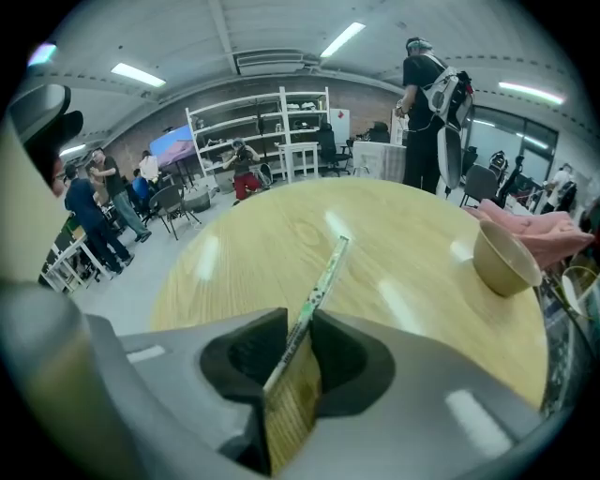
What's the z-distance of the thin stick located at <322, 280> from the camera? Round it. Around 0.14 m
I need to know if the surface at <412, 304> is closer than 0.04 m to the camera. No
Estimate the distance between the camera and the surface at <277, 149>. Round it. Around 2.99 m
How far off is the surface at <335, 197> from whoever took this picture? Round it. Around 0.28 m
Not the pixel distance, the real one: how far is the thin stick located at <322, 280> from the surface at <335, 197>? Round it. Around 0.20 m
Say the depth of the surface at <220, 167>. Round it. Around 2.84 m
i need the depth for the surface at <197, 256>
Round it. Around 0.18 m
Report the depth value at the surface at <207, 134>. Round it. Around 2.42 m
